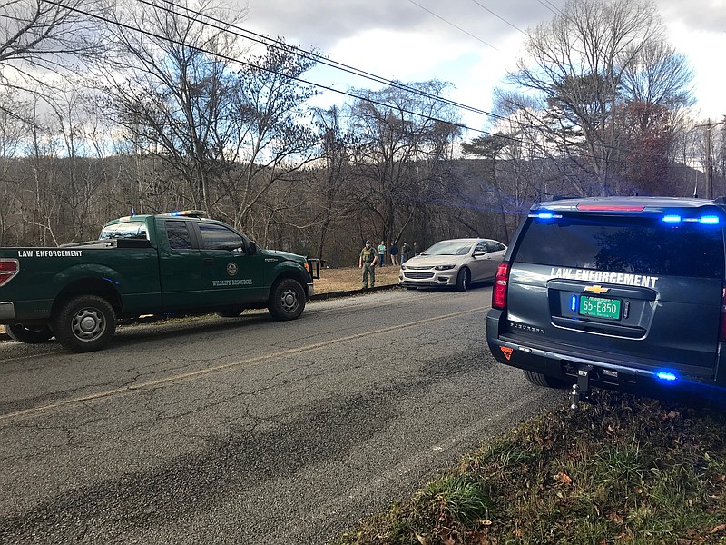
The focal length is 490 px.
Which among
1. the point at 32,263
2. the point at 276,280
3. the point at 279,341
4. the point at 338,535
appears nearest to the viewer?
the point at 338,535

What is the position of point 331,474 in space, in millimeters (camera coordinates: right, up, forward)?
(-211, -1364, 3307)

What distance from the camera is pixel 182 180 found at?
2084cm

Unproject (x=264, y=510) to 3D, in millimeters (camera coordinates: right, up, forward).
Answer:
(-578, -1393, 2873)

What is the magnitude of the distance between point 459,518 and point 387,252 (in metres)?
33.4

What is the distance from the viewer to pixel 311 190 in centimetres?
3219

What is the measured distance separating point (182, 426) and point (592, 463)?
3.16m

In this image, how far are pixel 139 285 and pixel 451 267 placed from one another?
894cm

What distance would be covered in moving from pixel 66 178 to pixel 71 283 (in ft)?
123

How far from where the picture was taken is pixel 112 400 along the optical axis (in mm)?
4801

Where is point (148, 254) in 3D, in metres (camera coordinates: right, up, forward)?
(-3.26, 0.27, 7.44)

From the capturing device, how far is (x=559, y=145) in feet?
122

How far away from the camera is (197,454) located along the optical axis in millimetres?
3596

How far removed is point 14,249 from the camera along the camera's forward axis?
612cm

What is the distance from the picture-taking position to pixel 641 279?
135 inches

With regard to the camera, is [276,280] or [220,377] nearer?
[220,377]

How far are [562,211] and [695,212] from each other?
90 cm

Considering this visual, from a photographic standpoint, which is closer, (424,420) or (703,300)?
(703,300)

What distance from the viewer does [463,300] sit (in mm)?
12156

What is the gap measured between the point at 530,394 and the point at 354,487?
8.17 feet

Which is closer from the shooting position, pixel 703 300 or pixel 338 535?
pixel 338 535

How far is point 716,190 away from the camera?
5241 cm

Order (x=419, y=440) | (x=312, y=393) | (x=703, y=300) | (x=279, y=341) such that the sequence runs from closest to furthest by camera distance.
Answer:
(x=703, y=300) → (x=419, y=440) → (x=312, y=393) → (x=279, y=341)
